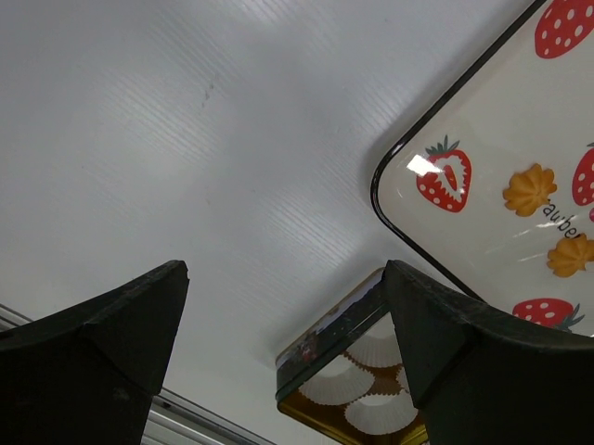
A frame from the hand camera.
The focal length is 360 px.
**Is the strawberry-printed tray seen at 485,187 positioned on the right of my jaws?**
Yes

**Which way should the gripper move sideways to line up with the orange cookie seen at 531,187, left or right?**
Right

**Does a forward move of 8 centimeters take the gripper's fingertips past the orange cookie?**
No

